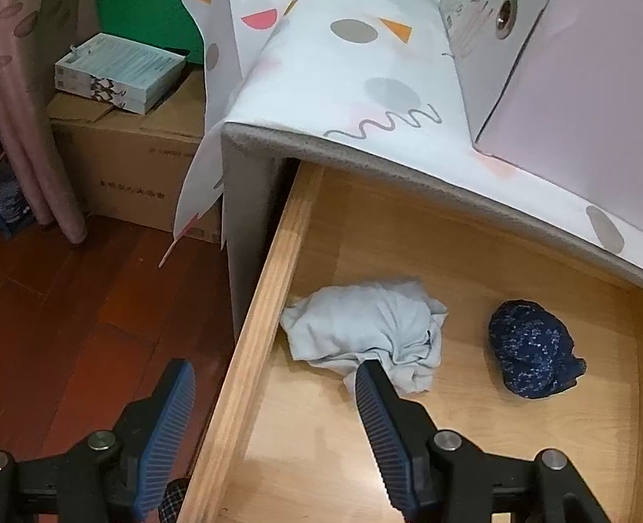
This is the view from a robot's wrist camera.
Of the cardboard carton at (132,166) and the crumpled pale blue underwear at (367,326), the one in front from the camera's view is the crumpled pale blue underwear.
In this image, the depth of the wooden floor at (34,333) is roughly 48.6 cm.
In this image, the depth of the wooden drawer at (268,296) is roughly 18.5 cm.
